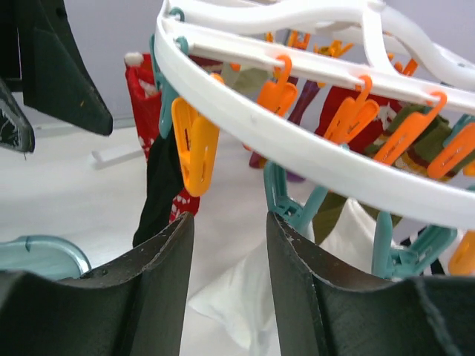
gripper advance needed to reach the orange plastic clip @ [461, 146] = 10.1cm
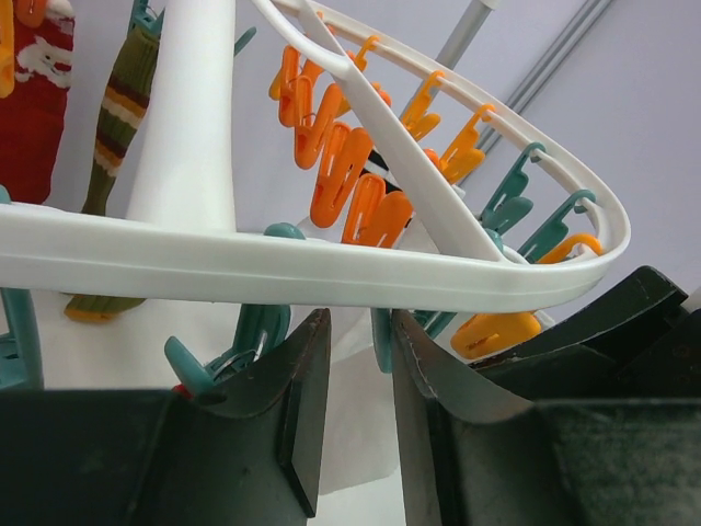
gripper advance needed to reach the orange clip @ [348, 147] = 11.0cm
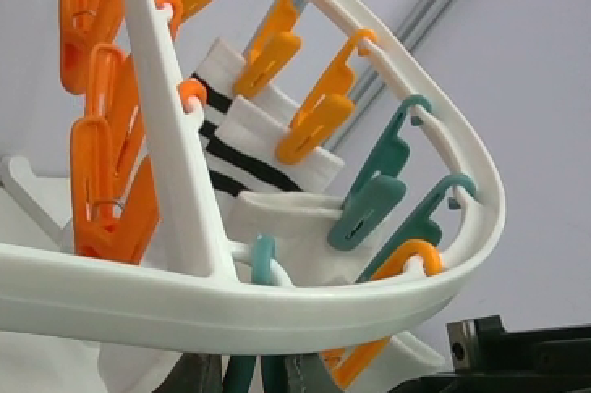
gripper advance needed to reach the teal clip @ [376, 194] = 8.0cm
